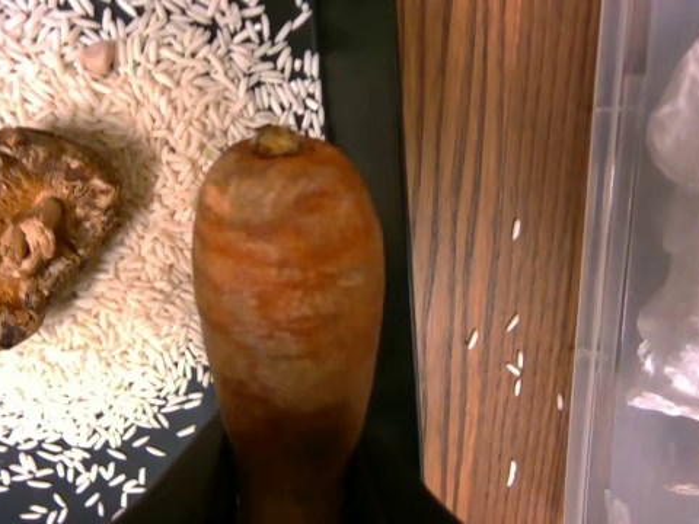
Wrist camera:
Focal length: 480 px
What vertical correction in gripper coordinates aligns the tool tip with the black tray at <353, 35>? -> up by 7.1 cm
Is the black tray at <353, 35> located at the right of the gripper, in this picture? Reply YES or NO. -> YES
